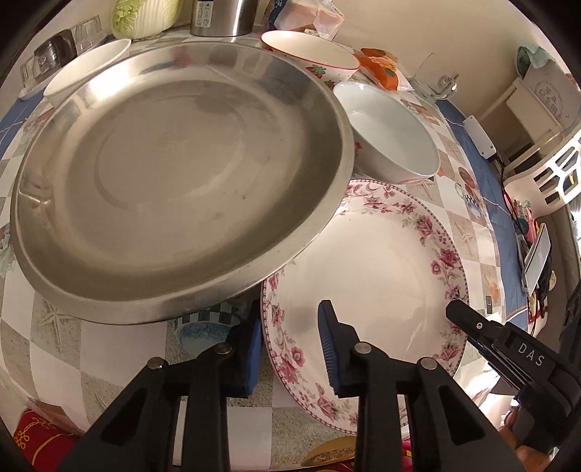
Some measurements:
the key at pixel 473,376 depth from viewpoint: Not in this picture
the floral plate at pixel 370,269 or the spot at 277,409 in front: The spot at 277,409
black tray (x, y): Not visible
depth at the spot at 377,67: 261 mm
